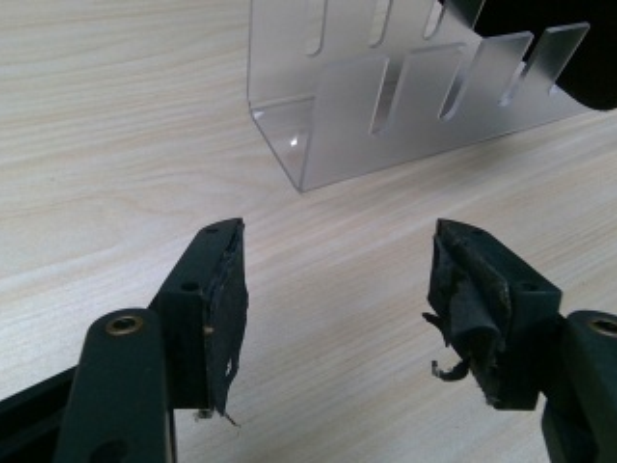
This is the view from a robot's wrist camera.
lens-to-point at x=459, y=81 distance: 7.8 inches
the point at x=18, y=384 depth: 5.5 inches
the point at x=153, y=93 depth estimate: 9.2 inches
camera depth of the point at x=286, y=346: 6.4 inches
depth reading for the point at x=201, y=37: 10.7 inches
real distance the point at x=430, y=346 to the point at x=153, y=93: 7.7 inches
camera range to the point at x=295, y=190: 8.2 inches
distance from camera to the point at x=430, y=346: 6.7 inches
